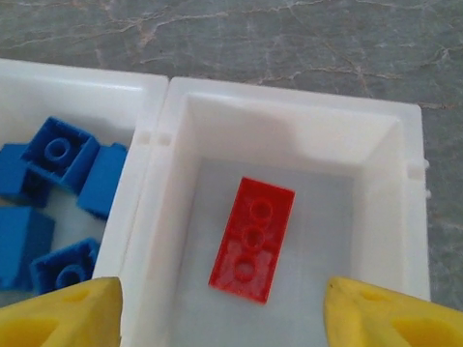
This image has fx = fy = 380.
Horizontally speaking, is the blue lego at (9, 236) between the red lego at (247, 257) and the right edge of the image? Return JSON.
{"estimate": "no"}
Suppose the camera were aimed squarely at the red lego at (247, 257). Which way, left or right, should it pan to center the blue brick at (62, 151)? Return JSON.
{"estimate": "left"}
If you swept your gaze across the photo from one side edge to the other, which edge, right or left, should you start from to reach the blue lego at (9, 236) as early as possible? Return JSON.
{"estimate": "left"}
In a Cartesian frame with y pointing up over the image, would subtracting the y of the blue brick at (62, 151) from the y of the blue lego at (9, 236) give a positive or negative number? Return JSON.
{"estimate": "negative"}
